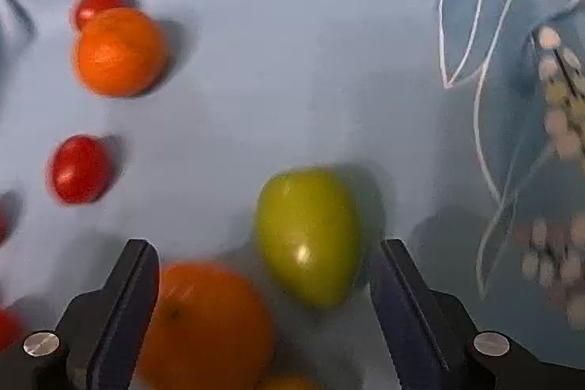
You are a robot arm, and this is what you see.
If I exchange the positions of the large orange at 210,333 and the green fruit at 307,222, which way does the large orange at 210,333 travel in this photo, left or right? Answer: right
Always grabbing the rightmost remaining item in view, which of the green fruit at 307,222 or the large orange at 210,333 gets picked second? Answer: the large orange
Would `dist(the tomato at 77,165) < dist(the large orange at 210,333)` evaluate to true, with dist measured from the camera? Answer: no
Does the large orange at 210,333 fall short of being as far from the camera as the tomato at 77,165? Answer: yes
